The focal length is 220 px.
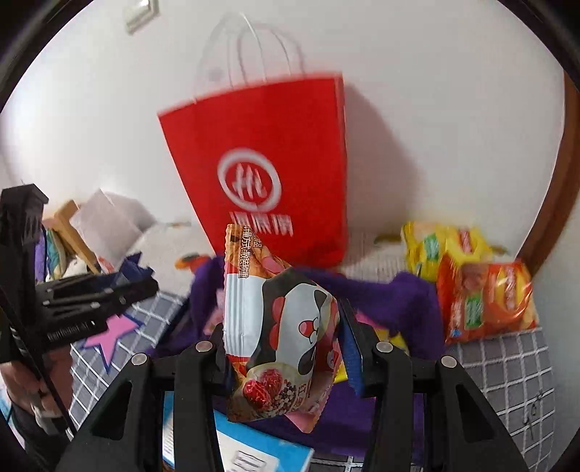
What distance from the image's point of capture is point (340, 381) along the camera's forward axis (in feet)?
0.698

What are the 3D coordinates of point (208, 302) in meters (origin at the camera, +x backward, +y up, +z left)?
(-0.307, -0.081, 0.126)

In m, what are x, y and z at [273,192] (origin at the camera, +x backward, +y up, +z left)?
(-0.260, 0.065, 0.025)

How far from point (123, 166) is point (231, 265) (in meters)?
0.578

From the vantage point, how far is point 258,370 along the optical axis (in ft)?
0.227

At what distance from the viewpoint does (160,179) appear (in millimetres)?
429

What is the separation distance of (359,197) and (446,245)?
0.166 m

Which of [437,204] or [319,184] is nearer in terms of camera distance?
[319,184]

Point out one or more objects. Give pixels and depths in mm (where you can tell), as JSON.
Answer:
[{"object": "purple cloth", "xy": [406, 301], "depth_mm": 249}, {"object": "blue-edged box", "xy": [254, 450]}]

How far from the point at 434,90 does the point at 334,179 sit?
8.39 inches

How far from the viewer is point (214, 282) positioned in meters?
0.325

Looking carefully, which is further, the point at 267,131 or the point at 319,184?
the point at 319,184

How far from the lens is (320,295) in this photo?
0.088 meters

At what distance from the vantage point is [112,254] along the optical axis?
45.2 cm

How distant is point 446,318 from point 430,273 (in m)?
0.076

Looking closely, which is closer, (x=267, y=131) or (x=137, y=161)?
(x=267, y=131)

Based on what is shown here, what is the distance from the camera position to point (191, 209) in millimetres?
471

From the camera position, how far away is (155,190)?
45.5cm
